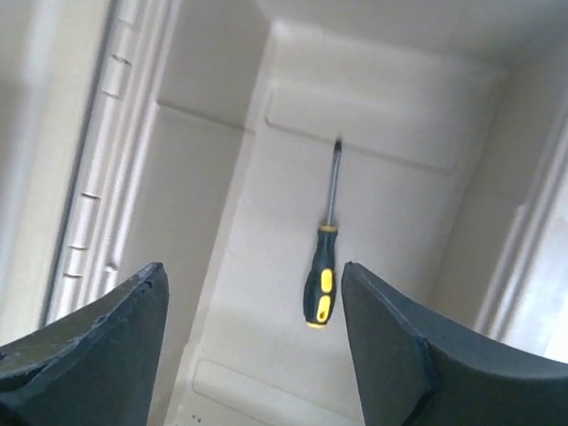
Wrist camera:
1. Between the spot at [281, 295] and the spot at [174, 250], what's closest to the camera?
spot at [174, 250]
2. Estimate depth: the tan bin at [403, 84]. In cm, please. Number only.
38
